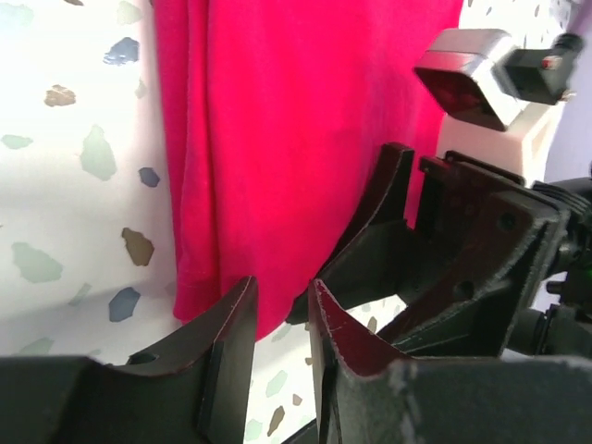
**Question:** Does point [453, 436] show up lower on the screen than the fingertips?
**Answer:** Yes.

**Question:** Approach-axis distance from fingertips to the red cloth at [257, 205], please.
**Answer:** To be level with the red cloth at [257, 205], the gripper must still advance 44 mm.

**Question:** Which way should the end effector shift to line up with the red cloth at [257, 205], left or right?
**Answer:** To reach the red cloth at [257, 205], the hand has to go left.

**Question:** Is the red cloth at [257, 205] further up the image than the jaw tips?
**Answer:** Yes.

